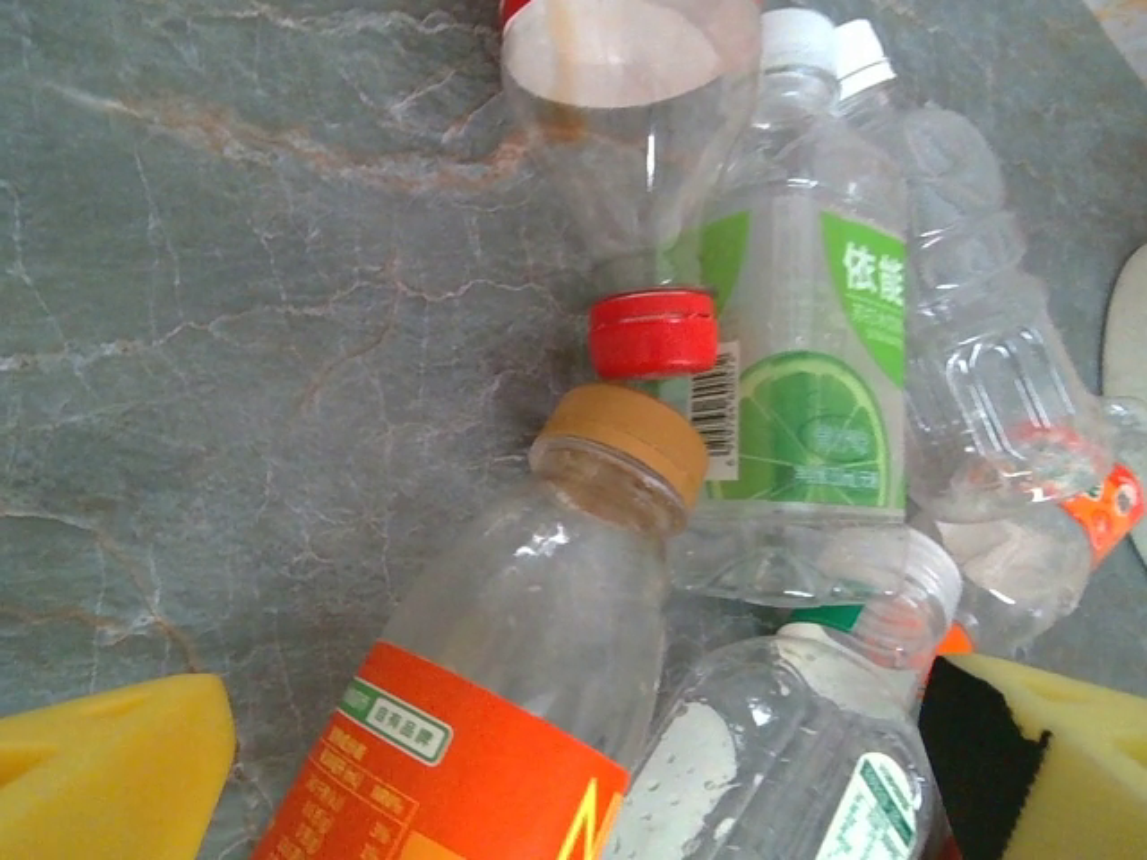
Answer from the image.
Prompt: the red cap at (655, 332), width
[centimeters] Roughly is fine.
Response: 2 cm

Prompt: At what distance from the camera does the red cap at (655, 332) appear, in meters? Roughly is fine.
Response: 0.16 m

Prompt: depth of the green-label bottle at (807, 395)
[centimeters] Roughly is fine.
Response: 16 cm

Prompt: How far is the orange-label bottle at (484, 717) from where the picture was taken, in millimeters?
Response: 116 mm

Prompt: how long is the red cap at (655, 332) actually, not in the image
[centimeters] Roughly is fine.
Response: 3 cm

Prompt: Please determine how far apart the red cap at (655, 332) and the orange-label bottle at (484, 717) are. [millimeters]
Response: 87 mm

